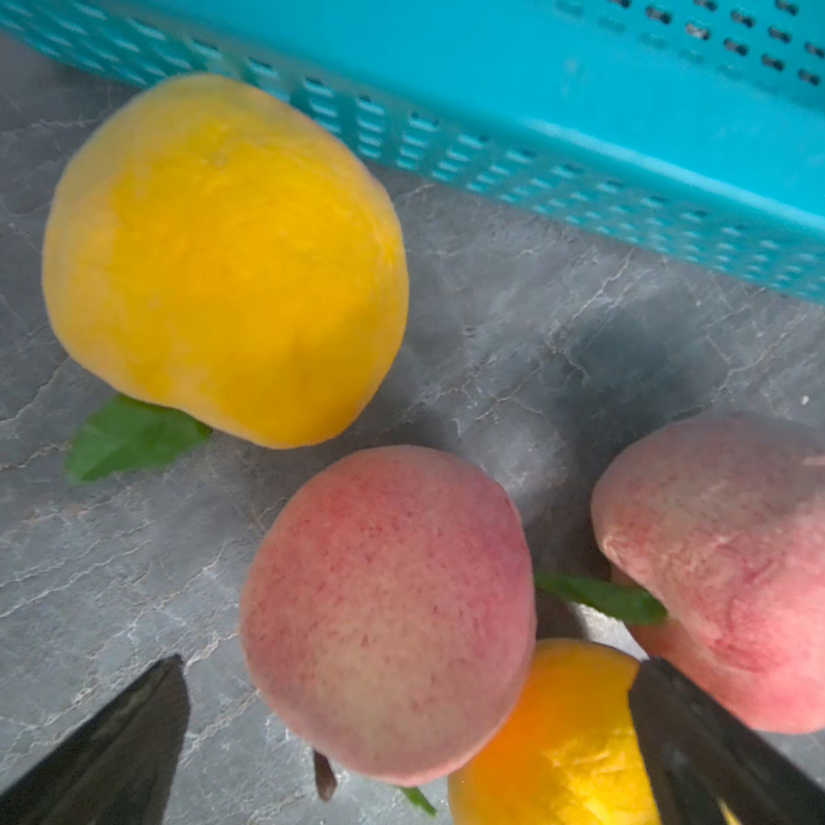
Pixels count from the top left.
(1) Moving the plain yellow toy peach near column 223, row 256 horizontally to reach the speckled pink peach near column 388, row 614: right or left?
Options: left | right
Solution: right
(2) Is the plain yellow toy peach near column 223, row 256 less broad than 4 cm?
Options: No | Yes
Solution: No
